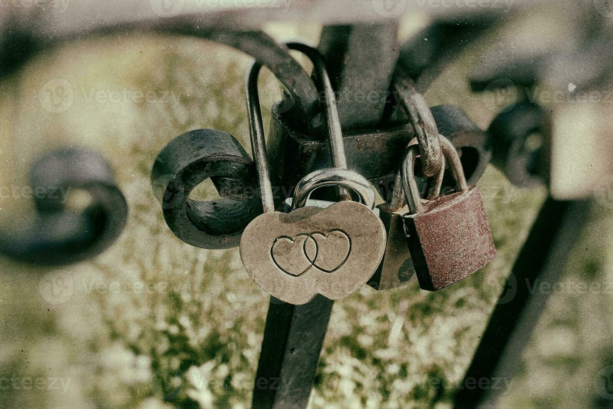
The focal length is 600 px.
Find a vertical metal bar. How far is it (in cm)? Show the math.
Pixel: (361, 69)
Opposite edges: (360, 24), (361, 126)
Size in the image = sqrt((361 - 360)^2 + (126 - 24)^2) = 102 px
Physical size: about 4.4 cm
Distance = focal length * physical size / size in the image = 600 * 4.4 / 102 = 25.9 cm
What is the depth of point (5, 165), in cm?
35.5
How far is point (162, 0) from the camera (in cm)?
26.7
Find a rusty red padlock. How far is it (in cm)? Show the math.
Pixel: (445, 226)
Opposite edges: (440, 135), (454, 281)
Size in the image = sqrt((454 - 440)^2 + (281 - 135)^2) = 147 px
Physical size: about 6.6 cm
Distance = focal length * physical size / size in the image = 600 * 6.6 / 147 = 26.9 cm
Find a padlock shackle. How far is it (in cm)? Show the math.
Pixel: (259, 125)
Opposite edges: (271, 210), (309, 47)
Size in the image = sqrt((309 - 271)^2 + (210 - 47)^2) = 167 px
Physical size: about 7.0 cm
Distance = focal length * physical size / size in the image = 600 * 7.0 / 167 = 25.1 cm
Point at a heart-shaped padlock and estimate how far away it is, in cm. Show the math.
Pixel: (310, 229)
Opposite edges: (297, 47), (321, 294)
Size in the image = sqrt((321 - 297)^2 + (294 - 47)^2) = 248 px
Physical size: about 10.0 cm
Distance = focal length * physical size / size in the image = 600 * 10.0 / 248 = 24.2 cm
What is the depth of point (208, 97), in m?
0.370
